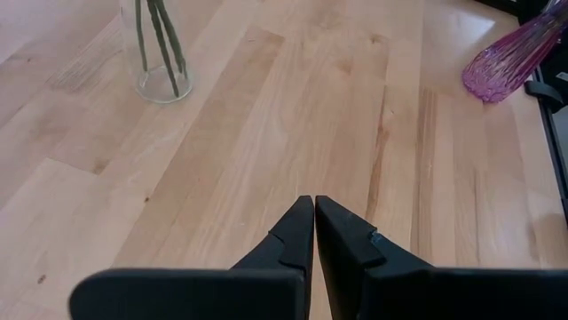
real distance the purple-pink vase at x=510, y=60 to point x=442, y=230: 24.2 cm
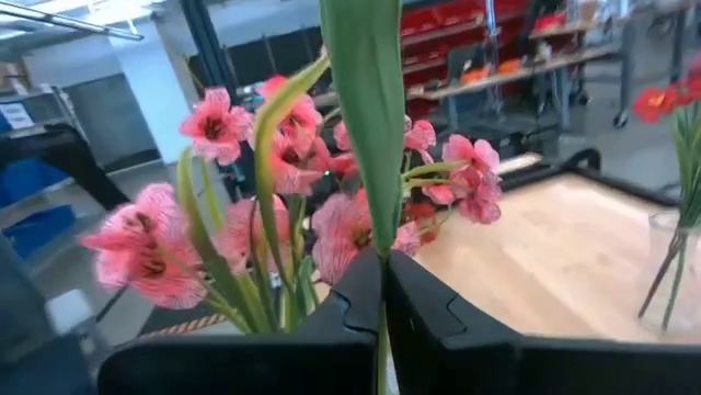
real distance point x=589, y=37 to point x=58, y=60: 568.9 cm
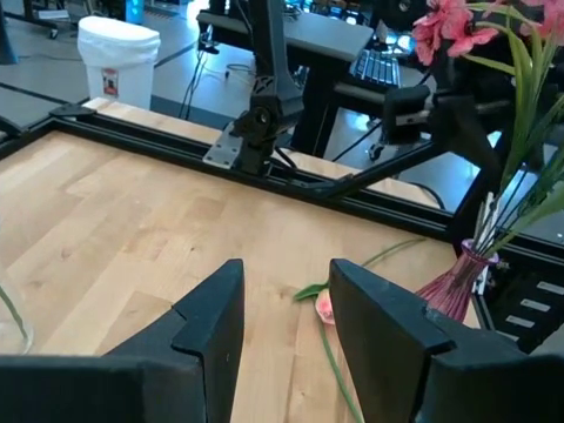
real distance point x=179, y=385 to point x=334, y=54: 116.6 cm
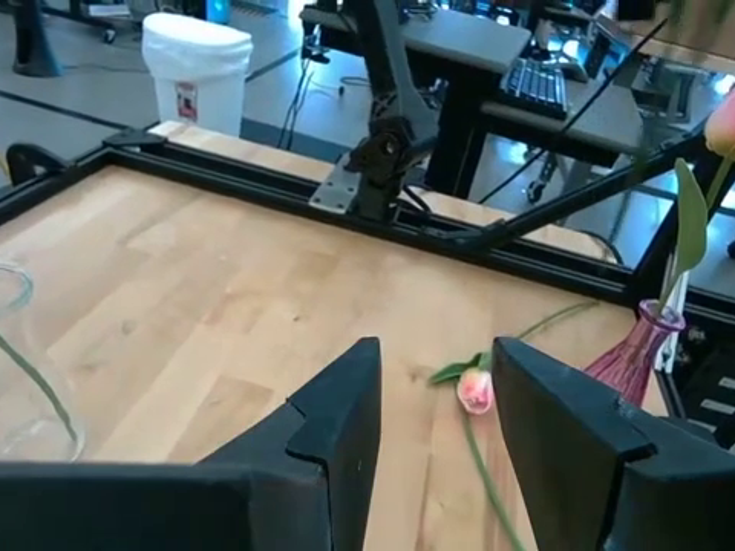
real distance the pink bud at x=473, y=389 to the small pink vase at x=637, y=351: 15.0 cm
